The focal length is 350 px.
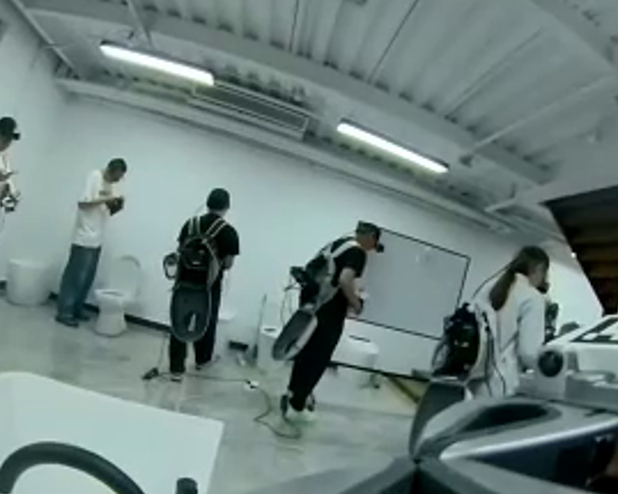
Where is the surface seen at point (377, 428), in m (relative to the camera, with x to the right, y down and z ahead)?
(0.490, 1.452, 2.504)

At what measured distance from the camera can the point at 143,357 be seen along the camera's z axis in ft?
9.911

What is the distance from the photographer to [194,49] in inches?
124.88

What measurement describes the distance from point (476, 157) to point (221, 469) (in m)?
3.251

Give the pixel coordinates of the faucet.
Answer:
(86,462)

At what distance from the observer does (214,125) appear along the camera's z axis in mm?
3956

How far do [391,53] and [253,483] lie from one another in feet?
9.573

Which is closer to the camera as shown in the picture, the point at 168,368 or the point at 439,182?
the point at 168,368

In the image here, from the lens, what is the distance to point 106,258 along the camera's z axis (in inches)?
157.40

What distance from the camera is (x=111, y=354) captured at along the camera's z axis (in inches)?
113.44

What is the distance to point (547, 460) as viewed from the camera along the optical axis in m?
0.098

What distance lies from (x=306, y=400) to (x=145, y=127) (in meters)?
3.598

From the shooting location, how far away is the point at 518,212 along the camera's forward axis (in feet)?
12.995

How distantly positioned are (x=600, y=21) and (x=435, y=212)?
3.233 meters

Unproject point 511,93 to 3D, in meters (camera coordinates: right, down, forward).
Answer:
(1.452, -1.234, 2.245)

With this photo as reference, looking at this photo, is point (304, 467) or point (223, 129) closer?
point (304, 467)

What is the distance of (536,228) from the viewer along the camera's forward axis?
13.008 ft

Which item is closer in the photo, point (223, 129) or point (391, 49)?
point (391, 49)
